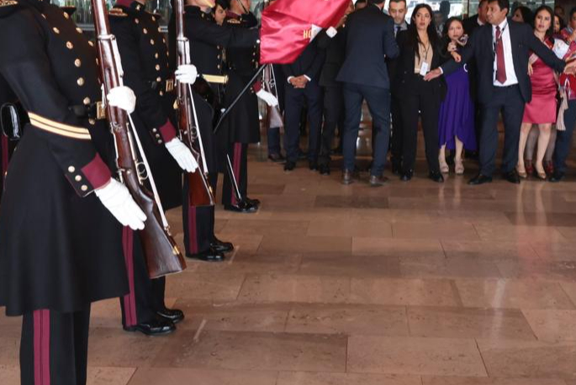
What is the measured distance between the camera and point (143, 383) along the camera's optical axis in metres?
3.65

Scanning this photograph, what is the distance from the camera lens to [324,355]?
13.1 ft

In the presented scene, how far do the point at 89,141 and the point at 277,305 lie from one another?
7.24ft

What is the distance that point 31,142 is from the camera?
2.67m

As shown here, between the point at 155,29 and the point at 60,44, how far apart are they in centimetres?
158

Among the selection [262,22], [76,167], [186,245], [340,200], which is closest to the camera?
[76,167]

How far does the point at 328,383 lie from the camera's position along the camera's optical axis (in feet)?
12.1

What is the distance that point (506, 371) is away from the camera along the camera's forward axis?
3.85 meters

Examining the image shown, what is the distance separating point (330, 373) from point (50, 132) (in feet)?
5.68

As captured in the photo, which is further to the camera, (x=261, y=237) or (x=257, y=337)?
(x=261, y=237)

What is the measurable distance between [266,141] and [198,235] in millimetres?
5011

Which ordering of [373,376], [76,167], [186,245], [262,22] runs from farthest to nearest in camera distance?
1. [186,245]
2. [262,22]
3. [373,376]
4. [76,167]

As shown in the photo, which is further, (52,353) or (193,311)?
(193,311)

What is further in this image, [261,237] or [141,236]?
[261,237]

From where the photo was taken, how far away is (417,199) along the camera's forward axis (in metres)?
7.39

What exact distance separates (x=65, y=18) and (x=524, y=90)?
576 centimetres

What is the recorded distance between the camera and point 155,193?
308 centimetres

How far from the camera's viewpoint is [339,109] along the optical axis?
846 centimetres

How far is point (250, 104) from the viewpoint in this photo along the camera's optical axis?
6.58 meters

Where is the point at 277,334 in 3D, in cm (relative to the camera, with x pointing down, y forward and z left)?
(65, 424, 5)

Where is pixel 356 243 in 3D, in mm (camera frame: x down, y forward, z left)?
(328, 5926, -442)

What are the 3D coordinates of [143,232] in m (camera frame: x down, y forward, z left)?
(0.13, 3.00, 0.48)

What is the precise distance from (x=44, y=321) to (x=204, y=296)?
2.05 metres
